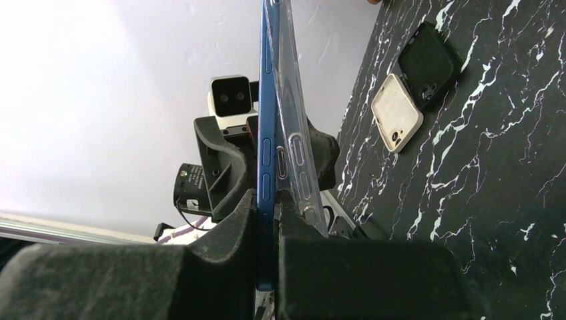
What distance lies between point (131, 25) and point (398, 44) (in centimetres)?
57.3

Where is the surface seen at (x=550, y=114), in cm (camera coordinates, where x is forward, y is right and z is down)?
(24.5, 22.9, -4.2)

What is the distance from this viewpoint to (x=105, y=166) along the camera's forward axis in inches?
28.25

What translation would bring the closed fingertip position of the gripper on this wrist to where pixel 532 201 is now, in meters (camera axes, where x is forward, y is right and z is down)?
(0.092, 0.218, 0.014)

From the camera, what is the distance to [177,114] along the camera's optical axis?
707mm

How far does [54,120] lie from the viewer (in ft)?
2.215

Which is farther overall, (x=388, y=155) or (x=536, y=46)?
(x=388, y=155)

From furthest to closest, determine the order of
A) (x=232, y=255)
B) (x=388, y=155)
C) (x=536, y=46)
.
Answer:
1. (x=388, y=155)
2. (x=536, y=46)
3. (x=232, y=255)

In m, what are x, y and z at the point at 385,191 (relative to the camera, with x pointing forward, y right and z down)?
(0.459, 0.162, 0.045)

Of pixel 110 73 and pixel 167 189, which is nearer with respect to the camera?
pixel 110 73

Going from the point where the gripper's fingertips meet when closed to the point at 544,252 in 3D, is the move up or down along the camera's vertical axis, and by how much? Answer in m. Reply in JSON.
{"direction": "down", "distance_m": 0.053}

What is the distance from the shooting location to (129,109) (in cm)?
68.9

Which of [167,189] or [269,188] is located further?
[167,189]

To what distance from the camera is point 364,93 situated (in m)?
0.629

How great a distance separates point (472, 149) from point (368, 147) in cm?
24.2

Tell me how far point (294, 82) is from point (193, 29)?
2.106ft

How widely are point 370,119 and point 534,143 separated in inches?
13.06

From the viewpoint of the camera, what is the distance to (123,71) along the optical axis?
0.667 meters

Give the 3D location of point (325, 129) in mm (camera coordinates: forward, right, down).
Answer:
(764, 110, -90)

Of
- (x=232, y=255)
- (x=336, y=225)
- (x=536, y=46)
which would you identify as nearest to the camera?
(x=232, y=255)

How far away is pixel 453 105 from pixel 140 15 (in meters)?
0.656

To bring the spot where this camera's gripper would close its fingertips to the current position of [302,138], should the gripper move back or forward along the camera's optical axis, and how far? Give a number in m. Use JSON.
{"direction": "back", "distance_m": 0.025}

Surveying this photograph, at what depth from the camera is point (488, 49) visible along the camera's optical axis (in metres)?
0.326

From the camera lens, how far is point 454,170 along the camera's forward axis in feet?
1.087

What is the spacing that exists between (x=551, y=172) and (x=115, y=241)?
849 millimetres

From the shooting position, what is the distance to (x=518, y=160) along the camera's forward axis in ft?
0.858

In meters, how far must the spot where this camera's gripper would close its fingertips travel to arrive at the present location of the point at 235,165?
0.069
